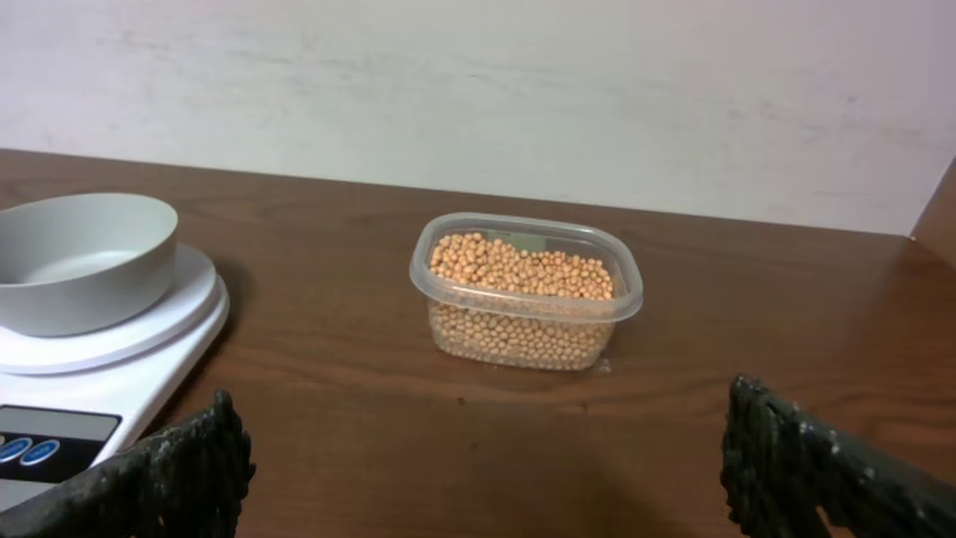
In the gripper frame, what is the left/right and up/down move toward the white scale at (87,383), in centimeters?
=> left 22.4, down 10.5
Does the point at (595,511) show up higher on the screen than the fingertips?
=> no
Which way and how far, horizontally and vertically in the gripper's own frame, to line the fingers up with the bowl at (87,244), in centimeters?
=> left 27.8, down 5.7
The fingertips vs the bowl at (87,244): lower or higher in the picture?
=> lower
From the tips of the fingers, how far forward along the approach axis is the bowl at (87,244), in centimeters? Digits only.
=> 24.6
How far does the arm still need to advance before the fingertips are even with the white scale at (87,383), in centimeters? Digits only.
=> 15.0
